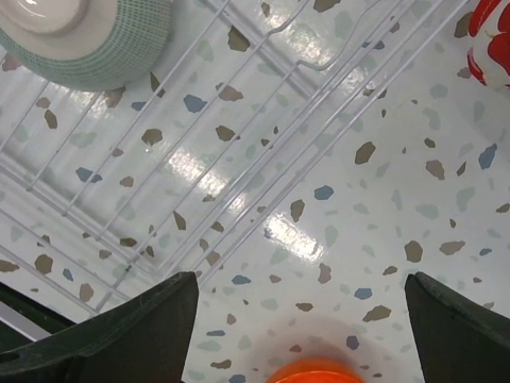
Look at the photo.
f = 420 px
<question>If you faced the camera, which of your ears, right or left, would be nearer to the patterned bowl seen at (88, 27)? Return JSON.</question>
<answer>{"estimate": "right"}</answer>
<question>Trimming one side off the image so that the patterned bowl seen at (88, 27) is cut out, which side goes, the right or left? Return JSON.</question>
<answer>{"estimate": "left"}</answer>
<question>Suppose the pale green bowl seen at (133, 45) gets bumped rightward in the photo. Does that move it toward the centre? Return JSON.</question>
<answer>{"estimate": "yes"}</answer>
